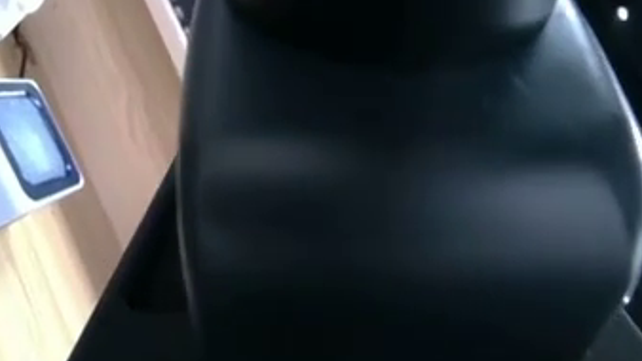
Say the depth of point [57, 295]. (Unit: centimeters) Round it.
49 cm

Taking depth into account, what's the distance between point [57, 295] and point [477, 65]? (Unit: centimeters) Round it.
50 cm

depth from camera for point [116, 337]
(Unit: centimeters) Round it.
8 cm

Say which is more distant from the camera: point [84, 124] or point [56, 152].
point [84, 124]

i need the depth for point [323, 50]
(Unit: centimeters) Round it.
5 cm

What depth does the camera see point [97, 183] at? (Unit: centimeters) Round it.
71 cm

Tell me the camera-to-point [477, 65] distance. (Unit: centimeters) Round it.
5 cm

